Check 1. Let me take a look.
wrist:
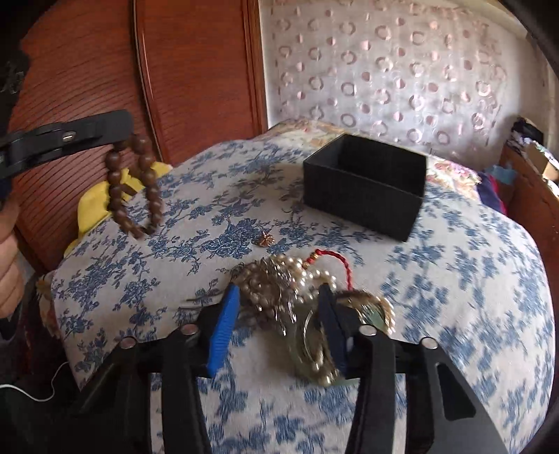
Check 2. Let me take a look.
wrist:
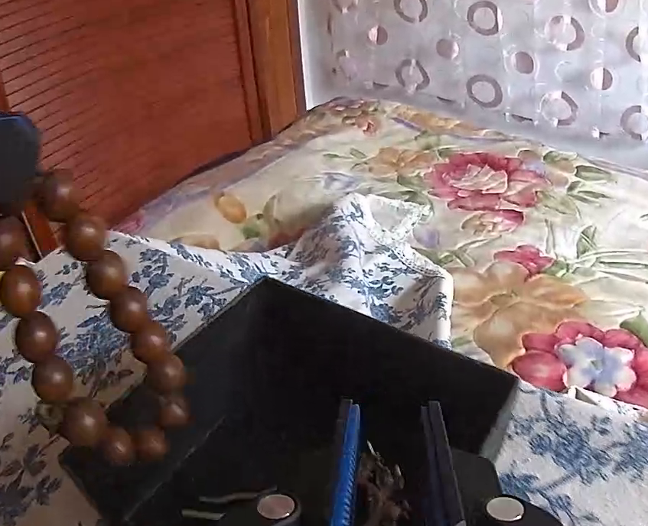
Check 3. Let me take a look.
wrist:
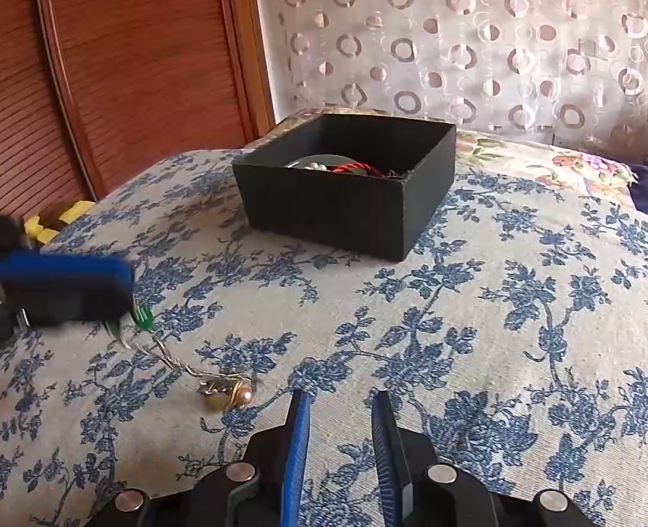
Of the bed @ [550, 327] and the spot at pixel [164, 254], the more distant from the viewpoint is the spot at pixel [164, 254].
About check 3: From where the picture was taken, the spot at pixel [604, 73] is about 128 centimeters away.
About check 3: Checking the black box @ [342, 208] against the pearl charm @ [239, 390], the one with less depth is the pearl charm.
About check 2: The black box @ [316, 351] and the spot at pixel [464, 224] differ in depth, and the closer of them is the black box @ [316, 351].
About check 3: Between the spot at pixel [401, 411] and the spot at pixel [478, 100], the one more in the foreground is the spot at pixel [401, 411].
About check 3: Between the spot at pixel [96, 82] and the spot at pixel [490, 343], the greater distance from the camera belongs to the spot at pixel [96, 82].
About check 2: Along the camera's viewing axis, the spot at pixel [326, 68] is 216 centimeters out.
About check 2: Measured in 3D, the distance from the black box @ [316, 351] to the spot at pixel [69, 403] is 12 centimeters.
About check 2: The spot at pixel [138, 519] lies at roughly 18 centimeters from the camera.
